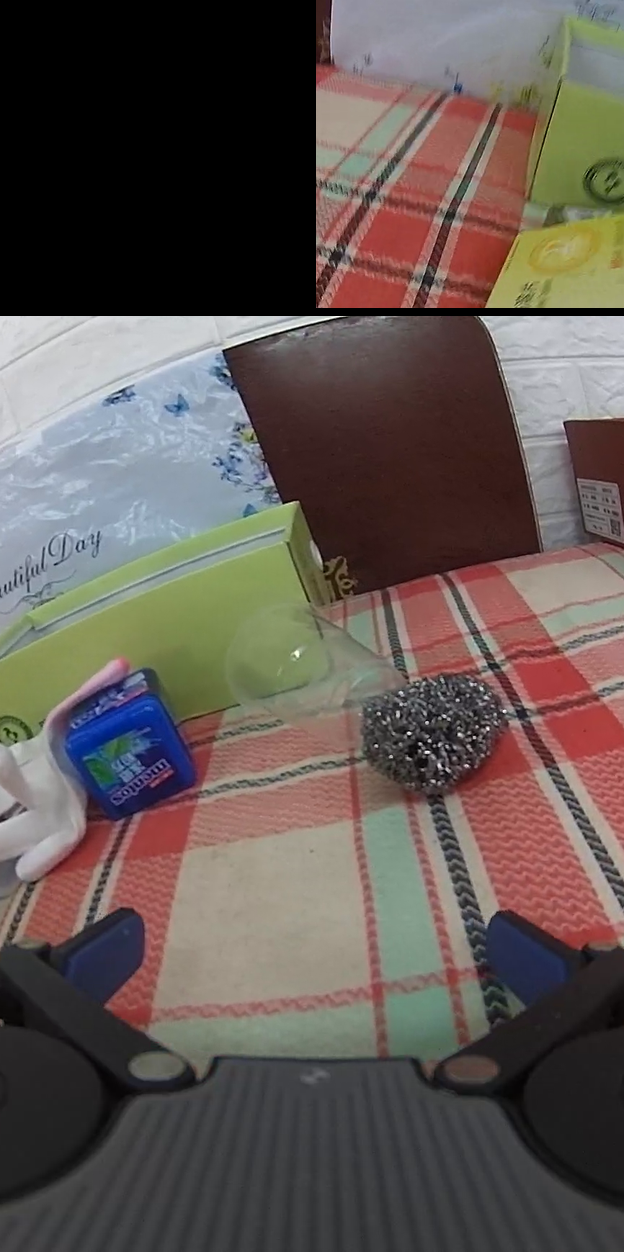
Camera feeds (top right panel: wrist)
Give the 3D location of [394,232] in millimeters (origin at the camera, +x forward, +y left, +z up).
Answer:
(234, 43, -43)

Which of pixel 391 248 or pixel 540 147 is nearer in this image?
pixel 391 248

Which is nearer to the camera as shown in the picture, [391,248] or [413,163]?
[391,248]

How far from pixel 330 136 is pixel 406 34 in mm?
139

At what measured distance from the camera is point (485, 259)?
8.91 inches

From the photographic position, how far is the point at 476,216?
253mm

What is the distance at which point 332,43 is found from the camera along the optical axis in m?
0.409

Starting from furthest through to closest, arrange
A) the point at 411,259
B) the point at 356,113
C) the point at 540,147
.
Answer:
the point at 356,113 > the point at 540,147 > the point at 411,259

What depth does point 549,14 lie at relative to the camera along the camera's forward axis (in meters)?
0.359

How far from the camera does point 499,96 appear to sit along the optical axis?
16.11 inches

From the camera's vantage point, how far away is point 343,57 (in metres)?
0.417

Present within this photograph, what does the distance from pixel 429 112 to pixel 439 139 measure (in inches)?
1.78

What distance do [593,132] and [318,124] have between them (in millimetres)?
203

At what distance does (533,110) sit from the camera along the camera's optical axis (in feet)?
1.275

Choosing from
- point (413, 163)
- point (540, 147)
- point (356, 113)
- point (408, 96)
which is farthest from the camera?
point (408, 96)

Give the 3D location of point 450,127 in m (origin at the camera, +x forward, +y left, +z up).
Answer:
(0.337, 0.016, 0.021)

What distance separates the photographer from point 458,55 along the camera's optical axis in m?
0.396

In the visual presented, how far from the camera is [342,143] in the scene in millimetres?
298

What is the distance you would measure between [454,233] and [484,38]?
209 millimetres

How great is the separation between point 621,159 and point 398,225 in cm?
13.5

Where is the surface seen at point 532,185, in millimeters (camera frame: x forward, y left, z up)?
(266, -39, -20)

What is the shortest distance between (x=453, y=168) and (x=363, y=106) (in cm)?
11.0

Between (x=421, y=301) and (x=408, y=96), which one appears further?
(x=408, y=96)
